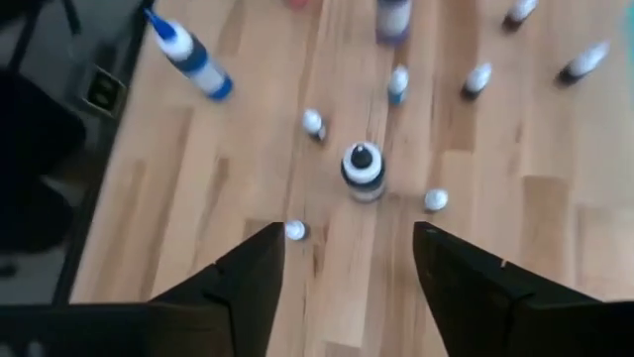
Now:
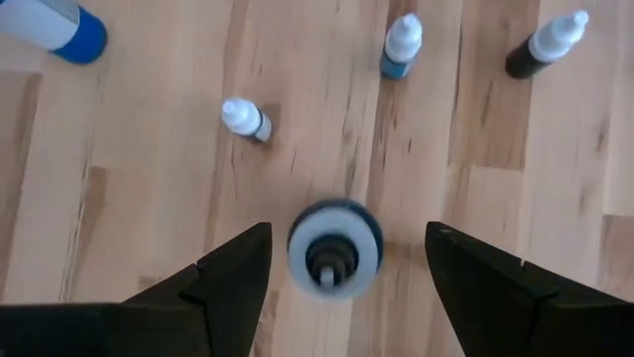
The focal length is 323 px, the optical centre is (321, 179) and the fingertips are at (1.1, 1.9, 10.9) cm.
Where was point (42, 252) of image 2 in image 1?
[189, 202]
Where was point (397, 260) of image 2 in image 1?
[400, 205]
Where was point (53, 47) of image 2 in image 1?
[212, 91]
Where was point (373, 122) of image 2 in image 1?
[384, 127]
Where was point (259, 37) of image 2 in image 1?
[318, 82]
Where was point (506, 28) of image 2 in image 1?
[458, 76]
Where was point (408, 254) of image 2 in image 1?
[407, 202]
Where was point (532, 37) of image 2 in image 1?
[467, 79]
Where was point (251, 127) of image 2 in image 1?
[317, 127]
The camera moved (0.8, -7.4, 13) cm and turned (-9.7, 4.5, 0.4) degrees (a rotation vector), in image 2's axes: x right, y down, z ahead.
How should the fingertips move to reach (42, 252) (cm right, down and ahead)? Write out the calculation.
Same point in image 1: (189, 202)
Lens distortion: small
With the camera's turn undone = (189, 202) rotated by (9.7, -4.5, -0.4) degrees = (158, 148)
Disparity in x = 158 - 42 = 116 px
Pixels from centre = 158 - 321 = -163 px
Depth = (focal length * move right - pixels from centre * move ahead) / disparity = (323 * 0.8 - (-163) * 13) / 116 = (258.4 - (-2119)) / 116 = 2377.4 / 116 = 20.5 cm
Right of the camera ~ -18.0 cm
Down from the camera ~ 4.7 cm
From the fingertips = (right, down, depth) - fingertips = (-18.0, 4.7, 20.5) - (1.1, 1.9, 10.9) = (-19.1, 2.8, 9.6) cm
Would closing now pinch that exact spot? no
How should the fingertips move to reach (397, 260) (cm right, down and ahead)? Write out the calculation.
Same point in image 1: (400, 205)
Lens distortion: small
With the camera's turn undone = (400, 205) rotated by (9.7, -4.5, -0.4) degrees = (374, 150)
Disparity in y = 150 - 260 = -110 px
Pixels from centre = 150 - 179 = -29 px
Depth = (focal length * move down - pixels from centre * move ahead) / disparity = (323 * (-7.4) - (-29) * 13) / (-110) = (-2390.2 - (-377)) / (-110) = -2013.2 / (-110) = 18.3 cm
Right of the camera = (x - centre x) * depth / focal length = (397 - 321) * 18.3 / 323 = 4.3 cm
Down from the camera = (y - centre y) * depth / focal length = (260 - 179) * 18.3 / 323 = 4.6 cm
From the fingertips = (right, down, depth) - fingertips = (4.3, 4.6, 18.3) - (1.1, 1.9, 10.9) = (3.2, 2.7, 7.4) cm
Would closing now pinch that exact spot? no
